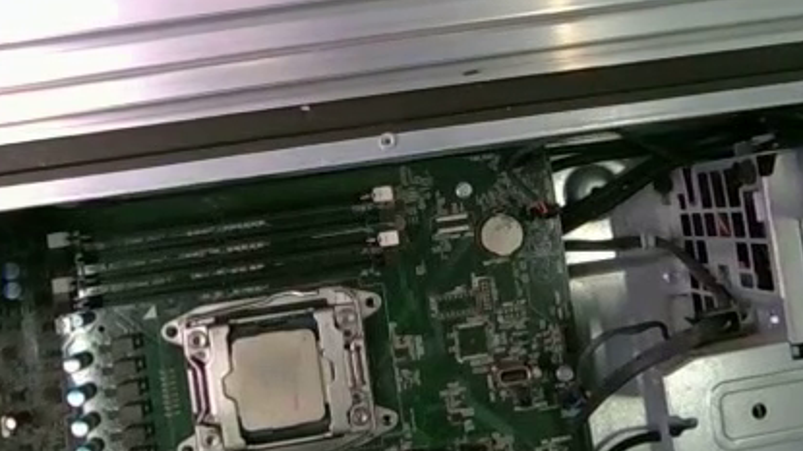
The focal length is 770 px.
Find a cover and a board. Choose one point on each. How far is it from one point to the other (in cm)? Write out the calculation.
Cover: at (204, 388), depth ~ 35.3 cm
Board: at (461, 330), depth ~ 36.8 cm
Offset in the image plane ~ 12.2 cm
Depth offset = 36.8 - 35.3 = 1.5 cm
Straight-line distance = sqrt(offset in the image plane**2 + depth offset**2) = sqrt(12.2**2 + 1.5**2) = 12.3 cm
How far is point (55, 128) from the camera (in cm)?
38.6
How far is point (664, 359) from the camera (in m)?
0.302
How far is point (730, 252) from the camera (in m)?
0.338
